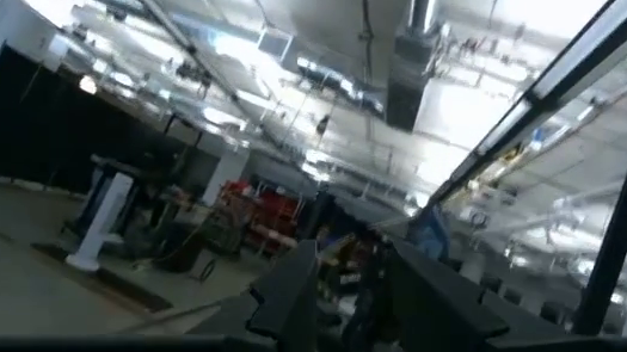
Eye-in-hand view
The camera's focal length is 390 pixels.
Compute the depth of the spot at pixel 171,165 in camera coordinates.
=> around 485.2 cm
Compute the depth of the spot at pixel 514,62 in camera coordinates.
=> around 301.6 cm
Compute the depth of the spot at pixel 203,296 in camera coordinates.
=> around 396.3 cm
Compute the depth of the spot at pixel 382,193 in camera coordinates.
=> around 515.4 cm
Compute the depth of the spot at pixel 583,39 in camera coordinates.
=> around 161.1 cm
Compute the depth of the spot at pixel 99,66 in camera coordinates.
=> around 485.4 cm
